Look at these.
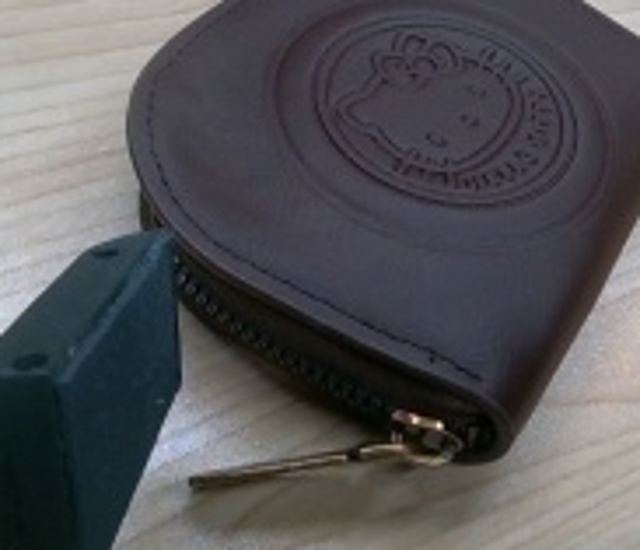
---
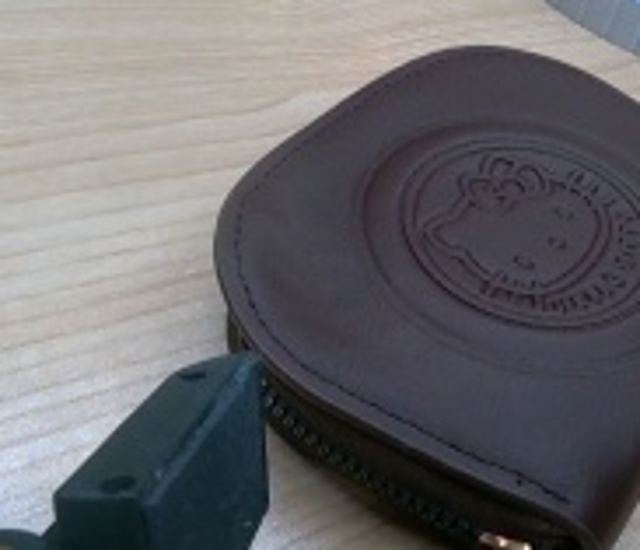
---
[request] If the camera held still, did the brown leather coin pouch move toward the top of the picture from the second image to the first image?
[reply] yes
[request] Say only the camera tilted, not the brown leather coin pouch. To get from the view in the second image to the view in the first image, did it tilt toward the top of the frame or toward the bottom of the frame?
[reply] toward the bottom of the frame
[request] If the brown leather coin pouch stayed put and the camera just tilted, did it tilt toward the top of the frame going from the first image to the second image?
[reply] yes
